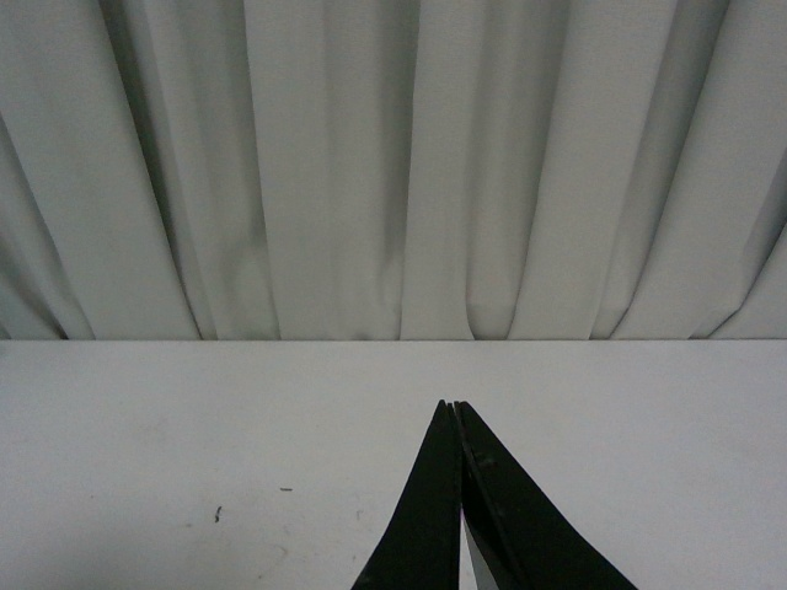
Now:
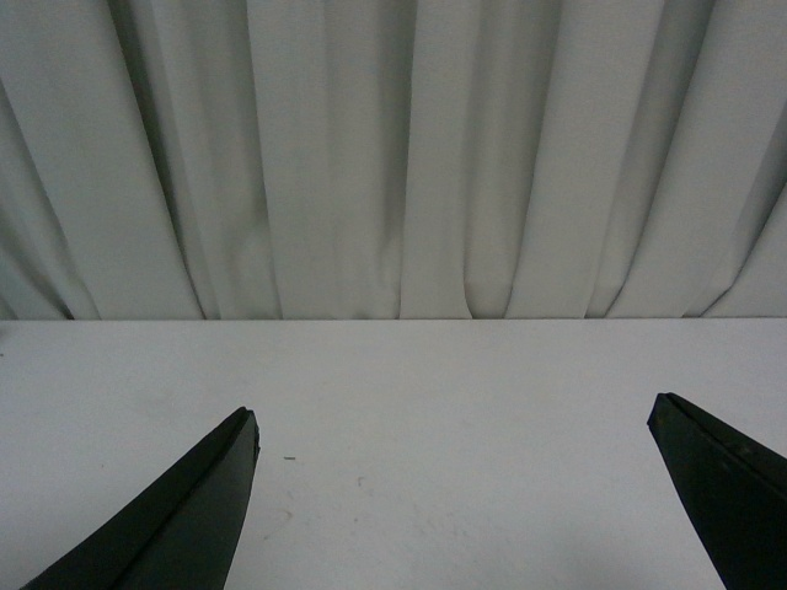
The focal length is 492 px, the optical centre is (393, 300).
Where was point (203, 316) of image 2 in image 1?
[200, 336]
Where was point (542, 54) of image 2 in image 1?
[547, 74]
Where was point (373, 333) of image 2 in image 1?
[373, 355]
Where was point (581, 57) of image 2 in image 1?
[586, 77]
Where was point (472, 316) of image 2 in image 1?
[475, 337]
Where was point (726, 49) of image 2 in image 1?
[734, 70]
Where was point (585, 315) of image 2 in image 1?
[590, 336]
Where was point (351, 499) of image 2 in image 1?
[349, 534]
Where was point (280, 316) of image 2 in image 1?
[279, 337]
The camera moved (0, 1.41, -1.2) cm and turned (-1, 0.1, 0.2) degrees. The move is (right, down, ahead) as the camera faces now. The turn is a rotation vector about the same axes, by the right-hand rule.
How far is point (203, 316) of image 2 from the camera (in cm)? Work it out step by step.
Same point in image 1: (200, 336)
Lens distortion: small
Without the rotation = (200, 336) rotated by (1, -0.1, -0.2) degrees = (199, 328)
Shift in y = 328 - 316 = 12 px
Pixels from centre = 328 - 300 = 28 px
Depth = (focal length · move down - pixels from centre · move ahead) / shift = (492 · 1.41 - 28 · (-1.2)) / 12 = (693.72 - (-33.6)) / 12 = 727.32 / 12 = 60.6 cm
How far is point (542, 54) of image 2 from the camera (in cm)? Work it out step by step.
Same point in image 1: (547, 74)
Lens distortion: small
Without the rotation = (547, 74) rotated by (1, -0.1, -0.2) degrees = (547, 63)
Shift in y = 63 - 54 = 9 px, too small to triangulate
Depth by eye ≈ 43.7 cm
